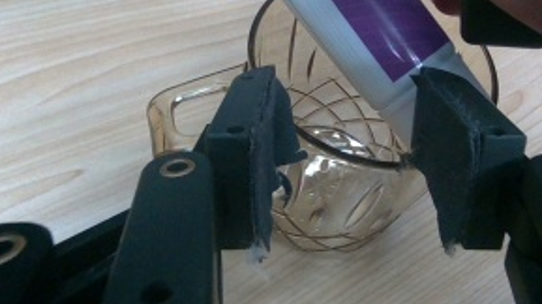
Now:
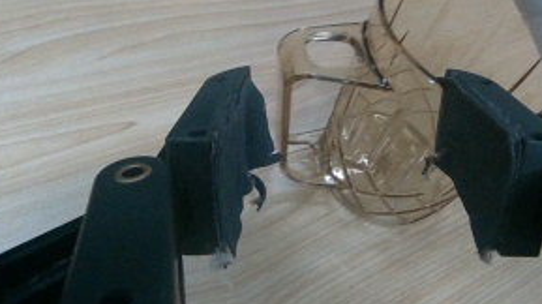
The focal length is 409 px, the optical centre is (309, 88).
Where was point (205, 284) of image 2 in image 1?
out of view
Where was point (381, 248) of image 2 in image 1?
[350, 281]
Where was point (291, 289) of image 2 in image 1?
out of view
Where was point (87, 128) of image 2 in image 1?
[31, 182]
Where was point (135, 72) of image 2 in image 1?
[83, 112]
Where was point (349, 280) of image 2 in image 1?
out of view
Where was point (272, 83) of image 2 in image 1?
hidden
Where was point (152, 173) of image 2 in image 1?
on the gripper
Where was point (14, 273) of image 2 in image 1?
on the gripper
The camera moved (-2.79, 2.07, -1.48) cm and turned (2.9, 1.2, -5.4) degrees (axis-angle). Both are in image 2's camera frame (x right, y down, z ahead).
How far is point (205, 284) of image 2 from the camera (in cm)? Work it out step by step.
In image 1: out of view, so can't triangulate
Estimated depth ~ 16.4 cm
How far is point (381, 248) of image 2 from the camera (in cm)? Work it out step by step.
In image 1: (350, 281)
Lens distortion: small
With the camera's turn undone = (350, 281) rotated by (-2.9, -1.2, 5.4) degrees = (323, 309)
Disparity in y = 309 - 248 = 61 px
Pixels from centre = 309 - 88 = 221 px
Depth = (focal length * move down - pixels from centre * move ahead) / disparity = (409 * 2.07 - 221 * (-1.48)) / 61 = (846.63 - (-327.08)) / 61 = 1173.71 / 61 = 19.2 cm
